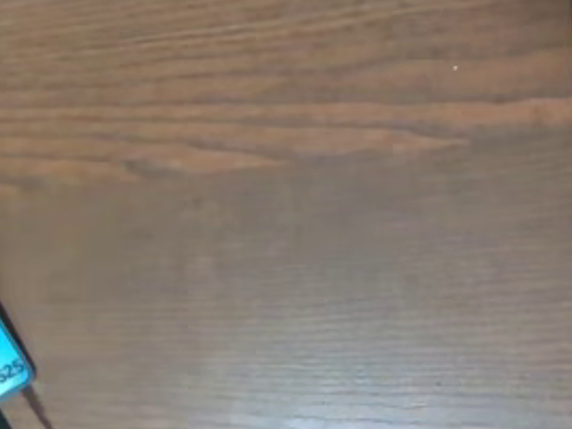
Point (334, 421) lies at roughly 39.4 centimeters from the camera.
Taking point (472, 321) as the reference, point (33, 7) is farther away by 8.7 centimeters.
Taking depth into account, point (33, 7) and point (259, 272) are 24.4 centimeters apart.
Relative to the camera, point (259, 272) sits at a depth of 41.2 centimeters.
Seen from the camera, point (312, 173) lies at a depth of 40.8 centimeters.
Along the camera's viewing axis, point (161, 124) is 43.5 centimeters out.
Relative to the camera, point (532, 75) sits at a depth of 38.2 centimeters.
